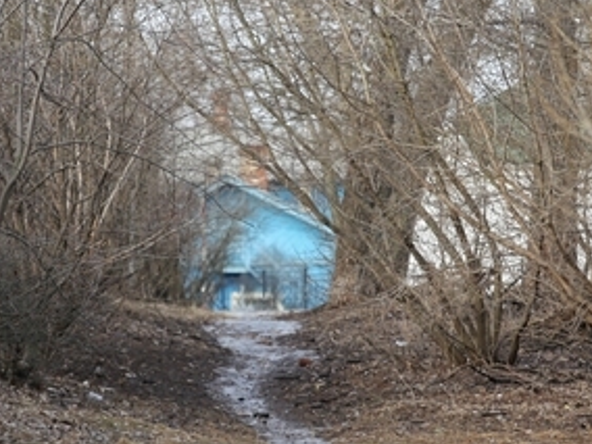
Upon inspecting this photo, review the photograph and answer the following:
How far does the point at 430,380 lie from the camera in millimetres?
42075

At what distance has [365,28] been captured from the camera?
1451 inches

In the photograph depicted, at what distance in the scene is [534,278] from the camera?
130 feet

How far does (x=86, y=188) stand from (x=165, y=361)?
9.48 meters

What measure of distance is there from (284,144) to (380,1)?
7.52m

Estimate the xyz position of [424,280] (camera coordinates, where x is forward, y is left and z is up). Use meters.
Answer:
(40.47, -1.59, -0.72)

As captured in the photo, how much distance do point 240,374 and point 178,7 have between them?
29.0 ft

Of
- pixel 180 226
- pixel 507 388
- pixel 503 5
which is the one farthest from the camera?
pixel 180 226

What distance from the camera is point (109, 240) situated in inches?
1513

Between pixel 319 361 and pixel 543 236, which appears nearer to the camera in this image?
pixel 543 236

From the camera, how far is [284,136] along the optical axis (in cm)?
4226

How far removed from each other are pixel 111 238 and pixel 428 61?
5040 mm

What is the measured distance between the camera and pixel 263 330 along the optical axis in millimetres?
58723

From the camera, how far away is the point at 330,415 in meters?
40.4

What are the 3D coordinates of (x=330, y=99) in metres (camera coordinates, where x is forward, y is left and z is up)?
(40.06, -0.42, 1.51)

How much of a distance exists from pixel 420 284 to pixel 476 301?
0.77 m

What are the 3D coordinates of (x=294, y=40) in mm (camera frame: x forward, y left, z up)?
(38750, 13, 2153)

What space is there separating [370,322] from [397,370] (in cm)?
563

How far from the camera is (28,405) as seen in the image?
3538 cm

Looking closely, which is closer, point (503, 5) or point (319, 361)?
point (503, 5)

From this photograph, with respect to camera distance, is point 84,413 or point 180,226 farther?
point 180,226

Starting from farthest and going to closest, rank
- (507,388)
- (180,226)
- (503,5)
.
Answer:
(180,226) → (507,388) → (503,5)

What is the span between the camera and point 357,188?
40.5 metres
